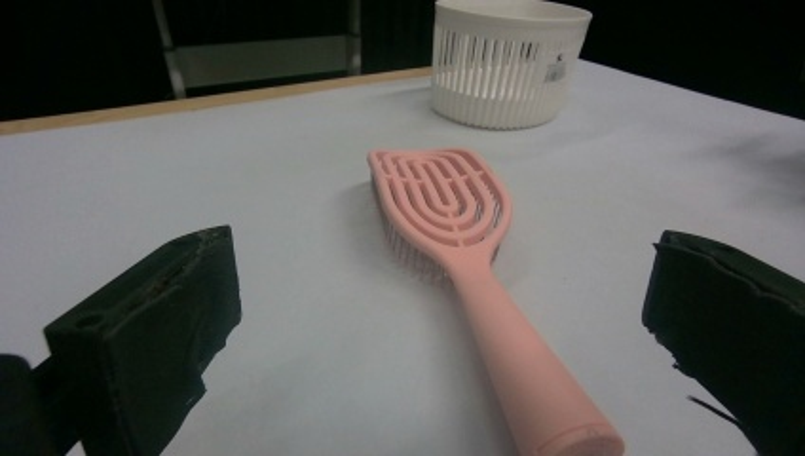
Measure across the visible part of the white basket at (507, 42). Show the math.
Real span ≈ 13.6 cm
Edge pixels: (433, 60), (573, 67)
Span in pixels = √((573 − 433)² + (67 − 60)²) = 140 px
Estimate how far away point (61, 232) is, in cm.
23.7
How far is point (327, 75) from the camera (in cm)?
193.5
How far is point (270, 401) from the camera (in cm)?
16.1
